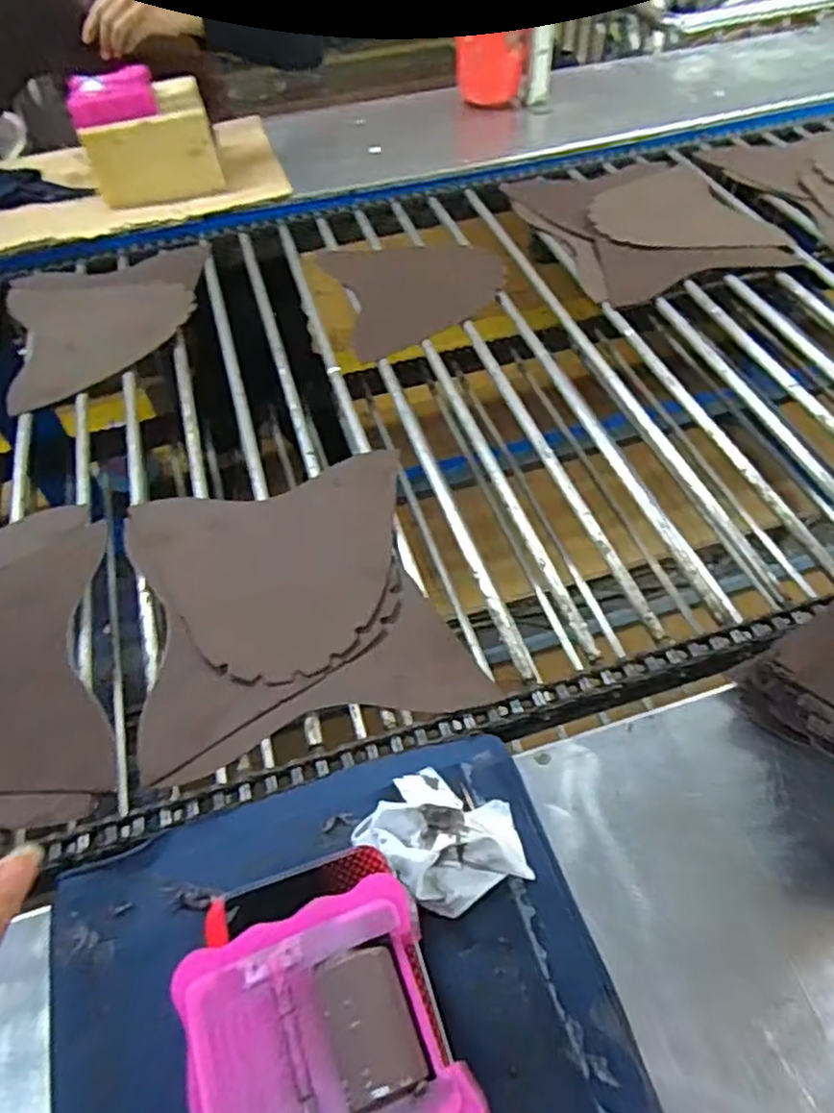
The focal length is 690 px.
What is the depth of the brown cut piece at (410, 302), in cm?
89.4
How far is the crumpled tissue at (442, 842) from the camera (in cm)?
43.1
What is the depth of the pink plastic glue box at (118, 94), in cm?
95.6
